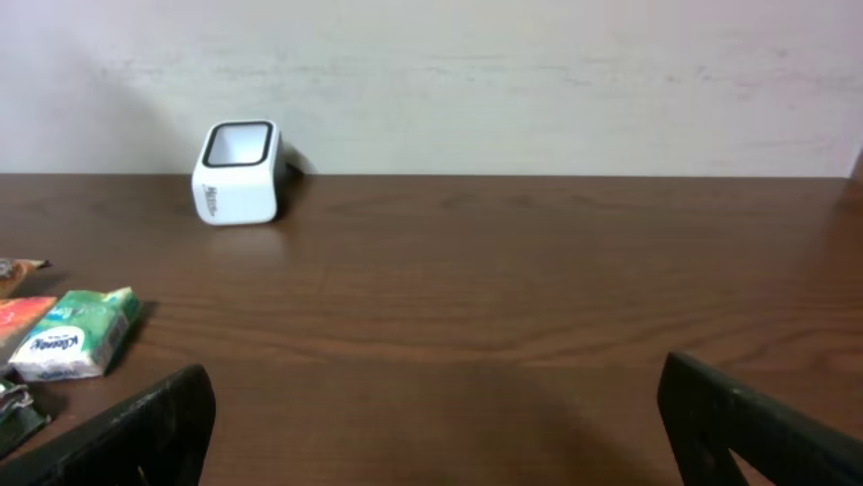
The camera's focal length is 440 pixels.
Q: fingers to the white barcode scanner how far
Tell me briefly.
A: Something like 43.8 centimetres.
